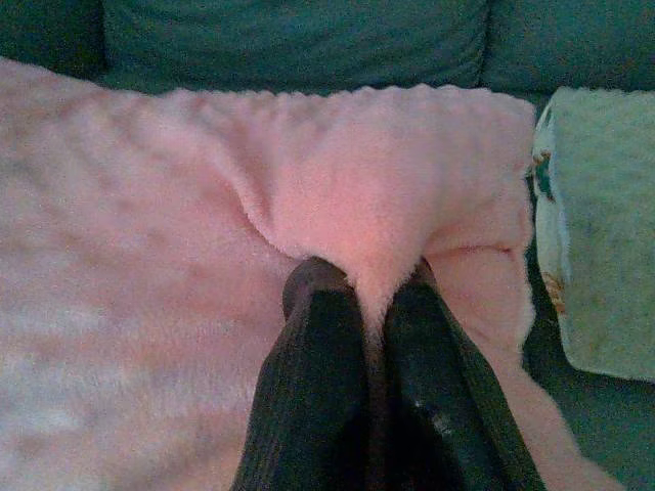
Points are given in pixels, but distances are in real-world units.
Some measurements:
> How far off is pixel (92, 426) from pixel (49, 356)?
Estimated: 21 millimetres.
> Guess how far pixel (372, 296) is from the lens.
I'd say 73 millimetres.
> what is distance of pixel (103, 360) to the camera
87 millimetres from the camera.
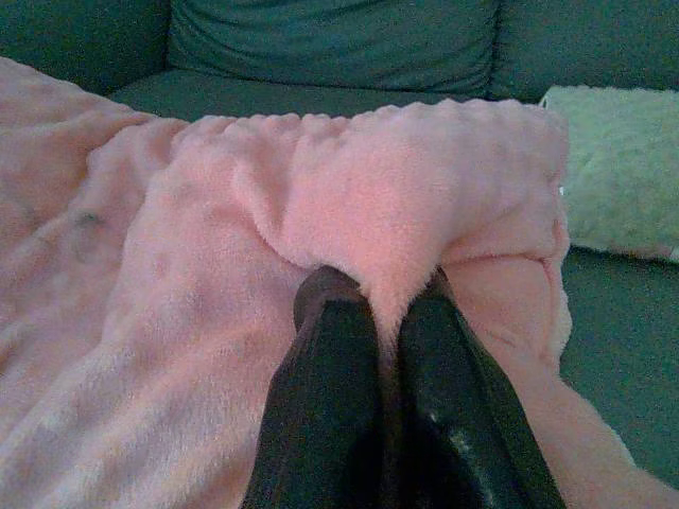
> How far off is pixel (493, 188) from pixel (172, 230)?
Estimated: 93 millimetres.
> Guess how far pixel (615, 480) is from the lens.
I'd say 72 millimetres.
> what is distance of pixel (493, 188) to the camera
119 millimetres from the camera.
